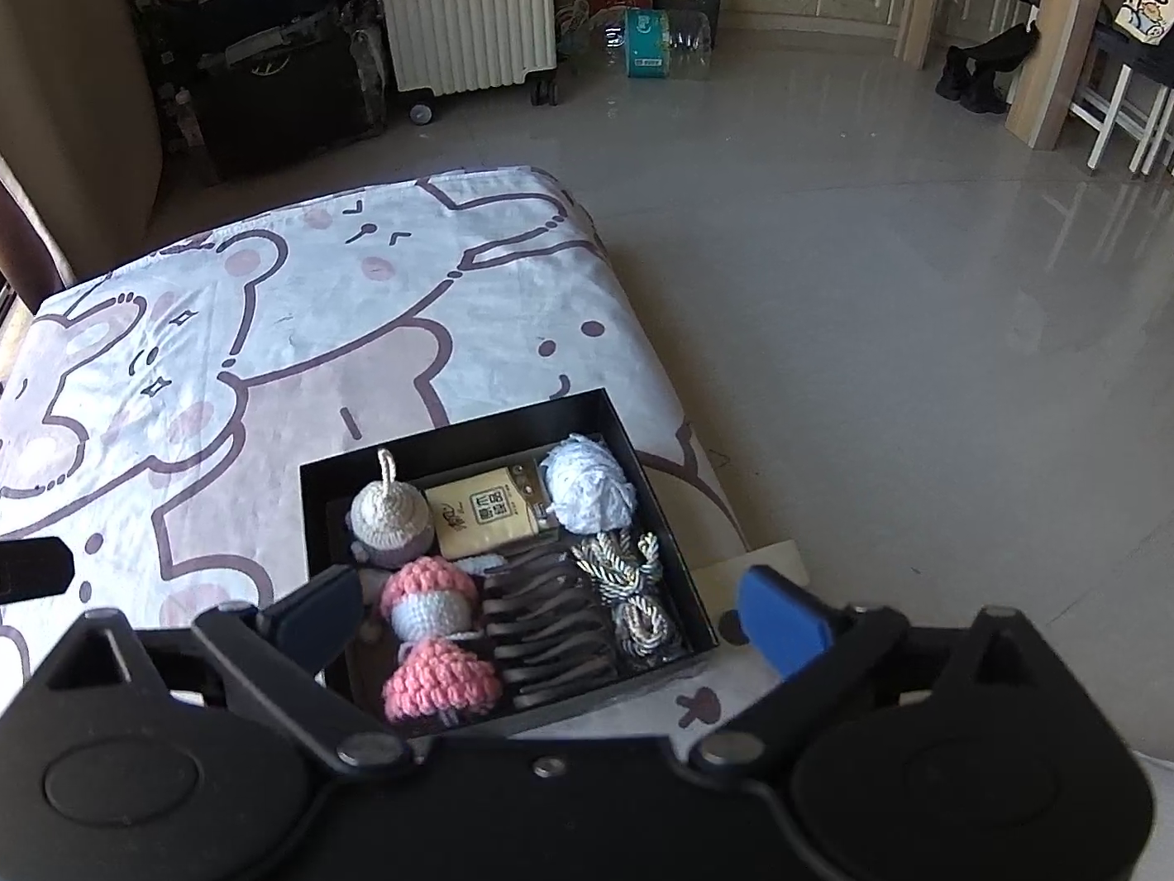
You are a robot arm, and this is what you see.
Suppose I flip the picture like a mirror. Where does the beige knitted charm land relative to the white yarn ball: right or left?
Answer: right
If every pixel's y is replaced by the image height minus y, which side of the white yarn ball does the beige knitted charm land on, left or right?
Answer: left
